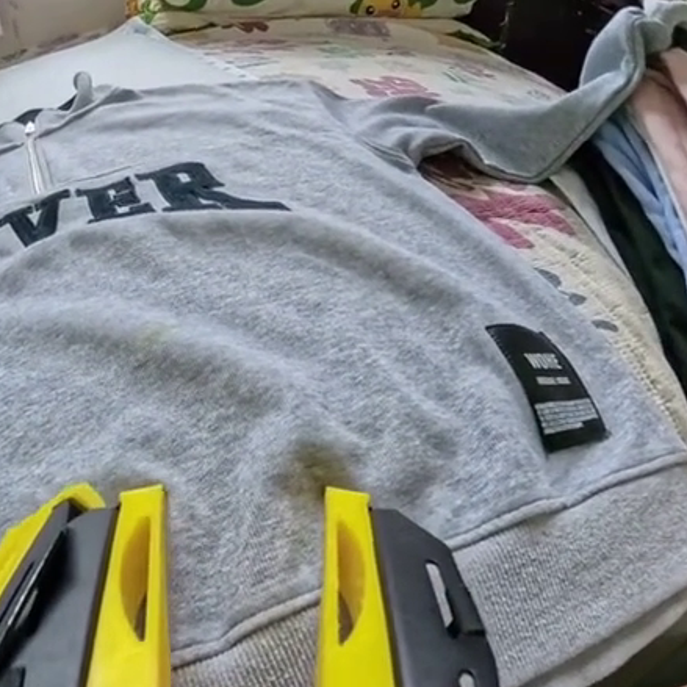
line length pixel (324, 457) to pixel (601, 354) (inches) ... 9.5
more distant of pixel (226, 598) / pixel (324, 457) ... pixel (324, 457)
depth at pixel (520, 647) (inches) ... 6.6
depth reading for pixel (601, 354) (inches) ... 12.8
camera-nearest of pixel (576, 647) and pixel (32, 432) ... pixel (576, 647)
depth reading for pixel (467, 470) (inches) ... 9.3
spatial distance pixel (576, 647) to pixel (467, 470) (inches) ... 4.3
